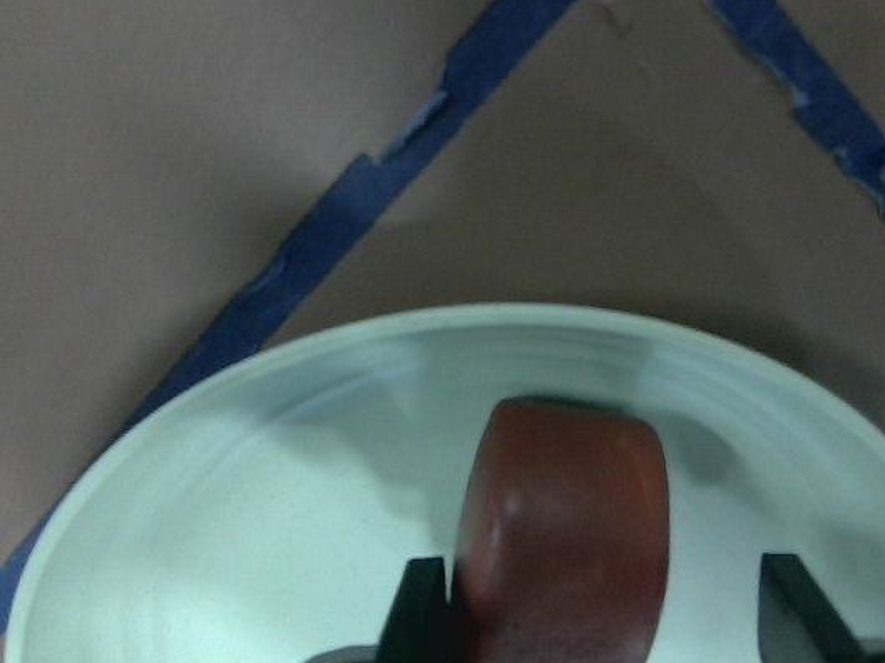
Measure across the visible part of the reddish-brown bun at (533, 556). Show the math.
Actual span ≈ 3.8 cm
Edges: (455, 552), (667, 565)
Apparent span = √((667 - 455)² + (565 - 552)²) = 212 px
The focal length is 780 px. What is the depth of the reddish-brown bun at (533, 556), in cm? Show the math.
Depth = focal length × actual span / apparent span = 780 × 3.8 / 212 = 14.0 cm
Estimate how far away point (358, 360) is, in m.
0.140
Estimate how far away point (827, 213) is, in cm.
15.0
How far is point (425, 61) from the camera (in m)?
0.135
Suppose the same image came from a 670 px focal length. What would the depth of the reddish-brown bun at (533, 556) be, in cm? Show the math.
Depth = focal length × actual span / apparent span = 670 × 3.8 / 212 = 12.0 cm
